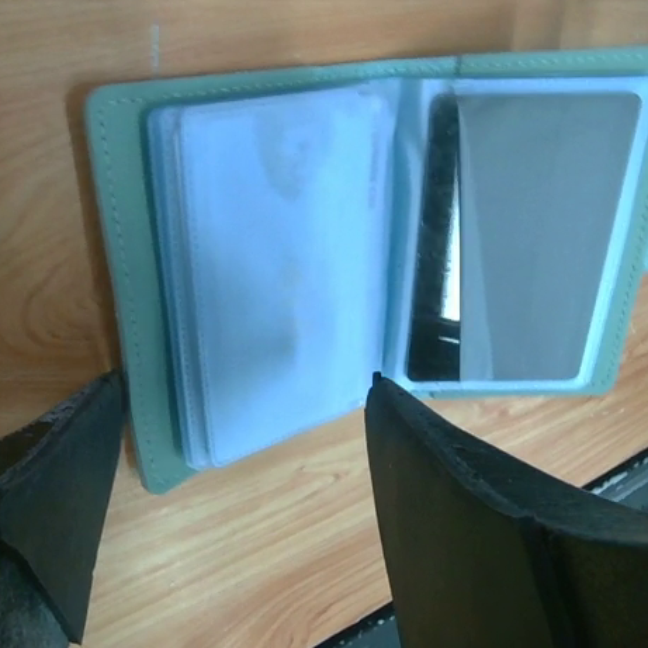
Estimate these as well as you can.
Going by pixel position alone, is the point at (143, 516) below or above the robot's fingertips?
below

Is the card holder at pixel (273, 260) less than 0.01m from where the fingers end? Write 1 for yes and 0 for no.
0

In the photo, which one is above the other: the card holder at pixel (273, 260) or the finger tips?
the card holder at pixel (273, 260)

